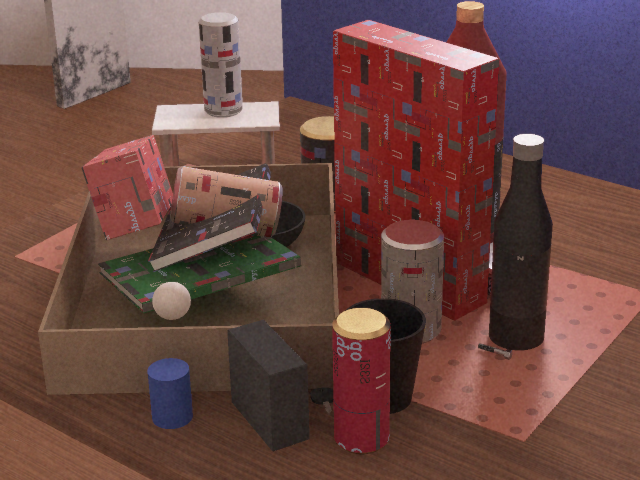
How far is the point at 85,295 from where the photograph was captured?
4.765ft

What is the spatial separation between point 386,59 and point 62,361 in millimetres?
463

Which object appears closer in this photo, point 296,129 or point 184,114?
point 184,114

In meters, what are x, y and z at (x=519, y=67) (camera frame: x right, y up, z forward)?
(0.277, 0.239, 1.734)

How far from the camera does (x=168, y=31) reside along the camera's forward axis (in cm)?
442.2

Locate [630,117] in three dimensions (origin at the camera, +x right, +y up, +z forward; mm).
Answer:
(411, 162, 1655)

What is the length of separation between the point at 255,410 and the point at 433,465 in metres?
0.18

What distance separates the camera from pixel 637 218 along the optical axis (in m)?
1.61

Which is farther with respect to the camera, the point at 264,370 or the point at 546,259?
the point at 546,259

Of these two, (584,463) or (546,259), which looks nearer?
(584,463)

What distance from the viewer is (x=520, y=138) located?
1259 millimetres

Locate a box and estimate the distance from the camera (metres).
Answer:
[414, 151], 1.348 metres

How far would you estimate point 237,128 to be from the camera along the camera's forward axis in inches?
65.98

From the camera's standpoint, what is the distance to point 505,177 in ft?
5.68

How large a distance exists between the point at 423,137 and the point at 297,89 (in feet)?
2.32

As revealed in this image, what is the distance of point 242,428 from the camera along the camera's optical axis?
1222 millimetres

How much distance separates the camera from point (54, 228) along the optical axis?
1618 millimetres

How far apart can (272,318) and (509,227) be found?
293 millimetres
